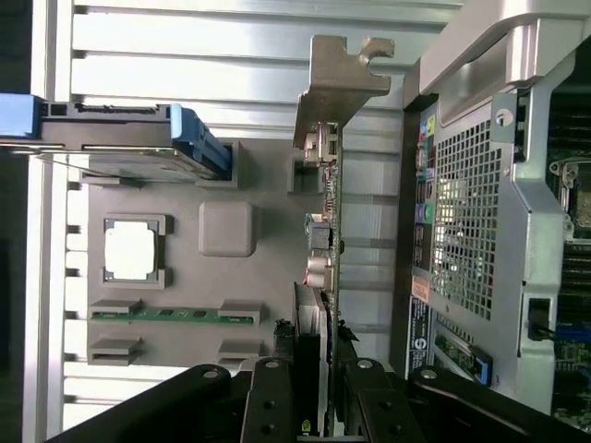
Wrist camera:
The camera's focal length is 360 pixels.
Need depth of point (284, 299) from the camera. Give it in mm. 331 mm
In this picture, how far from the camera is point (296, 183) (mm)? 294 mm
Are the camera and point (479, 317) separated by more than 310 mm? Answer yes or no. No
Point (404, 168): less than 400 mm from camera? Answer yes or no. Yes
